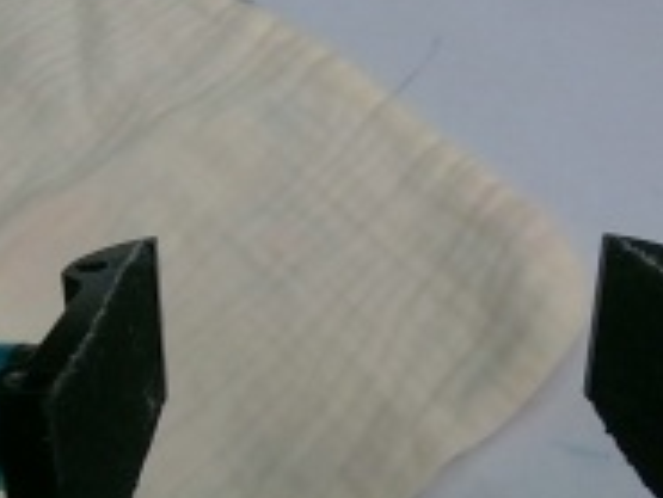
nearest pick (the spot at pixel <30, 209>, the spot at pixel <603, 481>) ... The spot at pixel <603, 481>
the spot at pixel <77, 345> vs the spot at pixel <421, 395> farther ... The spot at pixel <421, 395>
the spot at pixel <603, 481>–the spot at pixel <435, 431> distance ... 4 cm
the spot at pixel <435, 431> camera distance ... 19 cm
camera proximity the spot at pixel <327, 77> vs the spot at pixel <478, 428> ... The spot at pixel <478, 428>
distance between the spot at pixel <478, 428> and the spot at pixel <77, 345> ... 14 cm
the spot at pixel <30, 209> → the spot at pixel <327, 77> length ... 11 cm
